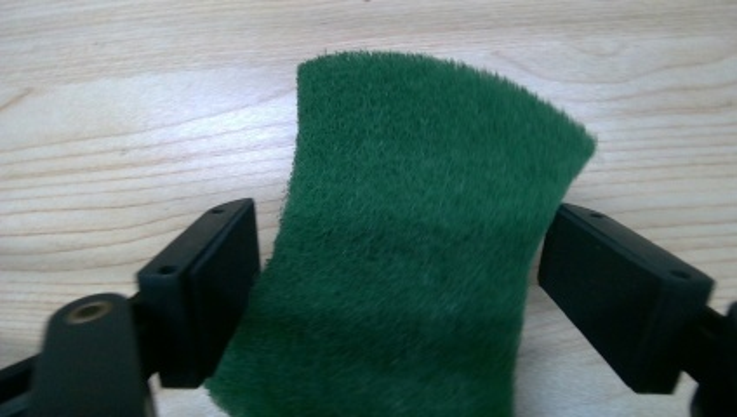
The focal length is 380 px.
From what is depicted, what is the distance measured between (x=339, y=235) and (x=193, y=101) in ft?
0.26

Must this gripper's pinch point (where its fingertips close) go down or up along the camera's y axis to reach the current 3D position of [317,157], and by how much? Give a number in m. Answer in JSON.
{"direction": "up", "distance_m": 0.019}

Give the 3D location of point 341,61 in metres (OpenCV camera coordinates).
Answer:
(-0.007, -0.040, 0.104)

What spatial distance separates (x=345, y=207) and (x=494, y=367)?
47 mm

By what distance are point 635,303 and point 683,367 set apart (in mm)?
12

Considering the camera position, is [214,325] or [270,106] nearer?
[214,325]

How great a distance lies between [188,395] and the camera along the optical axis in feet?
0.33

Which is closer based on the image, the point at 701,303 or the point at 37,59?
the point at 701,303

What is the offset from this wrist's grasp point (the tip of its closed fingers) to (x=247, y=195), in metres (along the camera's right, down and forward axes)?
(-0.047, -0.011, 0.008)

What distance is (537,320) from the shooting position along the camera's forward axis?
4.33 inches

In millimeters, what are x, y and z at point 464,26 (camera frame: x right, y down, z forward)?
(32, -59, 122)

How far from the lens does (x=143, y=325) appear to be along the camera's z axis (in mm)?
64

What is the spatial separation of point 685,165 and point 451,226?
0.09 meters

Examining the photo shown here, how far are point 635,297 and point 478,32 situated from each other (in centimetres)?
9.2

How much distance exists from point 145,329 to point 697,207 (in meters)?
0.14

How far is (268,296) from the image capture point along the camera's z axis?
86mm

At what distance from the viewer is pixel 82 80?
5.09 inches

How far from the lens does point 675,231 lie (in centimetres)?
11.0

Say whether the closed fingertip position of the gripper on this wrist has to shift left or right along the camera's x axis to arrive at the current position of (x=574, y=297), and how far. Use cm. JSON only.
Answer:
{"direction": "right", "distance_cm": 3.6}

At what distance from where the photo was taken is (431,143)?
0.325 ft

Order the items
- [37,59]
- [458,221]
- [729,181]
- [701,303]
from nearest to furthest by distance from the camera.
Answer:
[701,303], [458,221], [729,181], [37,59]

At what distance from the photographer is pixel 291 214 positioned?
8.7 centimetres

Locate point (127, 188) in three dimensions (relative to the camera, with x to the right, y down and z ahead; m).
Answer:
(-0.079, -0.006, 0.123)

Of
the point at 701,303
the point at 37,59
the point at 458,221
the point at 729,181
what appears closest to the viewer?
the point at 701,303

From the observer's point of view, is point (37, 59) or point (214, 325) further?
point (37, 59)

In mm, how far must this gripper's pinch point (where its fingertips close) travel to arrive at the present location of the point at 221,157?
62

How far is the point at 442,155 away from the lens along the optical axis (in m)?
0.10
